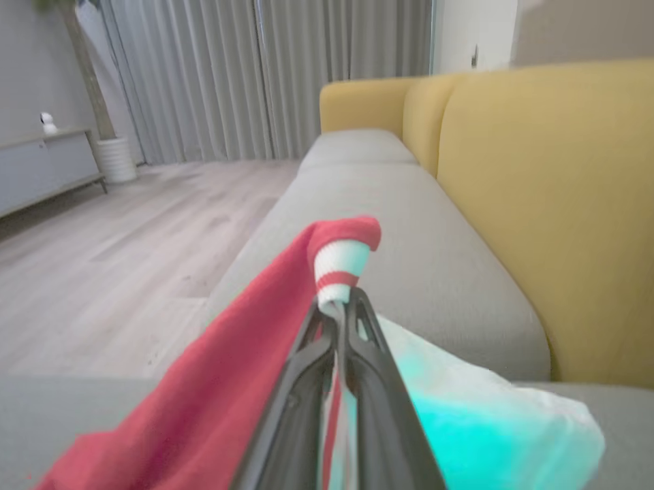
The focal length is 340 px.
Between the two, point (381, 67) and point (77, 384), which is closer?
point (77, 384)

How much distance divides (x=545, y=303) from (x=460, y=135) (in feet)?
2.33

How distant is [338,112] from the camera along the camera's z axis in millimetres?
2563

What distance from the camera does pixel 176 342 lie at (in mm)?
1007

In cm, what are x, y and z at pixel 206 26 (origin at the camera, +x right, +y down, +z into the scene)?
(-108.1, -196.5, 316.7)

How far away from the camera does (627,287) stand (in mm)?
380

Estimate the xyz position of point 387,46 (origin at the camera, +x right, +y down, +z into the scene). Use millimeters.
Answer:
(548, -1790, 3136)

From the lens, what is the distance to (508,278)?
23.15 inches

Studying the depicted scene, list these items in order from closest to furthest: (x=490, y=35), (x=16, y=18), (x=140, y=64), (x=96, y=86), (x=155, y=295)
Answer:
(x=155, y=295) < (x=490, y=35) < (x=16, y=18) < (x=96, y=86) < (x=140, y=64)

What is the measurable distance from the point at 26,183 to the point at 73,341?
5.127ft

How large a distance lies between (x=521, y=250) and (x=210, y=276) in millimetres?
1136

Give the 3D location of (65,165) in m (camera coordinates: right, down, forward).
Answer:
(-1.779, -0.543, 2.331)

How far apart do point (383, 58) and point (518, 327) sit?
3.27 metres

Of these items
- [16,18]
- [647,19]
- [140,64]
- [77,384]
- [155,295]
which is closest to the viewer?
[77,384]

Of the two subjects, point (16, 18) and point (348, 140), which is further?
point (16, 18)

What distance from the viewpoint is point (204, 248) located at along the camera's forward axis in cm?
162.6

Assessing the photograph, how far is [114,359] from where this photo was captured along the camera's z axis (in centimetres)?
95.9

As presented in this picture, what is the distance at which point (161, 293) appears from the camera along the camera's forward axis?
1284 mm

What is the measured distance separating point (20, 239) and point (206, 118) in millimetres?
2097

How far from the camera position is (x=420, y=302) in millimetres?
510

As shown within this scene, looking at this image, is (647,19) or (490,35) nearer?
(647,19)

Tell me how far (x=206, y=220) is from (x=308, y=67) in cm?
204.6

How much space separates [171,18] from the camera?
316.0 centimetres
